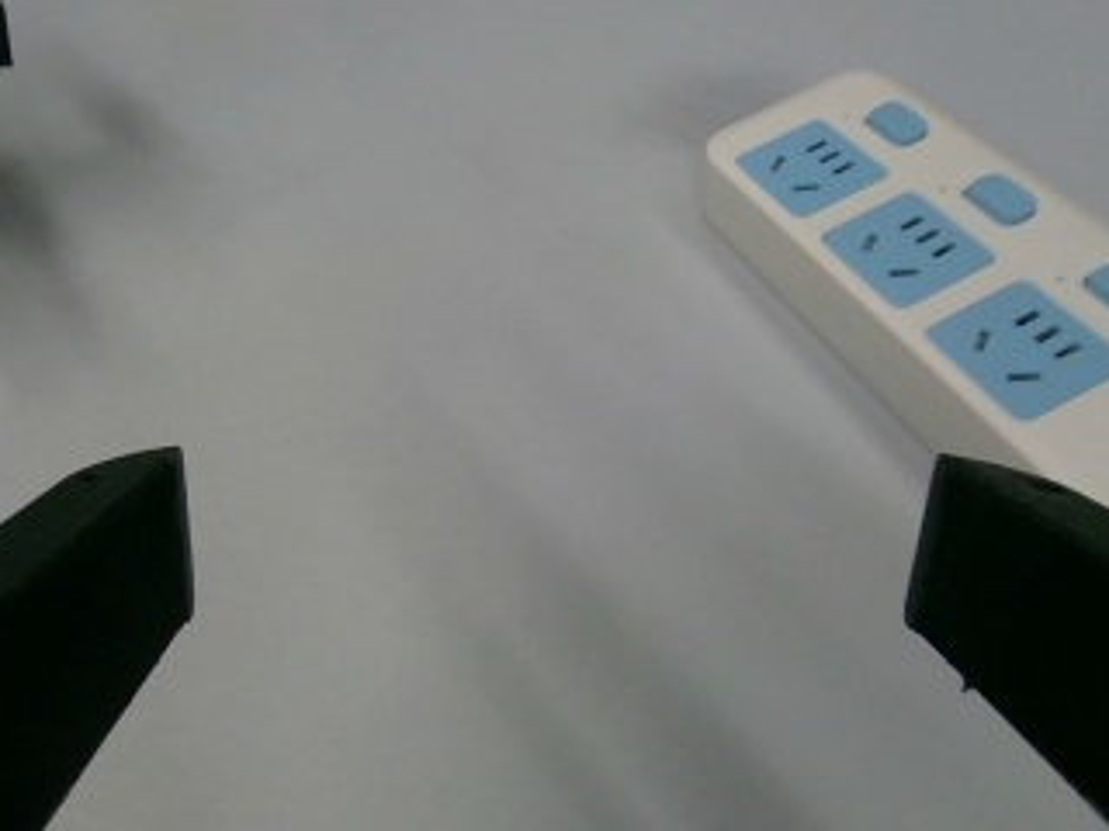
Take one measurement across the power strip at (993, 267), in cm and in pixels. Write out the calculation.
Physical size: about 7.9 cm
Endpoints: (895, 412), (1047, 189)
Size in the image = sqrt((1047 - 895)^2 + (412 - 189)^2) = 270 px
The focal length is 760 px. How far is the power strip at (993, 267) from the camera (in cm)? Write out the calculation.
Depth = focal length * physical size / size in the image = 760 * 7.9 / 270 = 22.2 cm
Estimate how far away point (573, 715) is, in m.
0.195
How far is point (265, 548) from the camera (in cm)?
23.7
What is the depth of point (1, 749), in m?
0.061
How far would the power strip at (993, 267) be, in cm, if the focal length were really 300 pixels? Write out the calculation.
Depth = focal length * physical size / size in the image = 300 * 7.9 / 270 = 8.8 cm
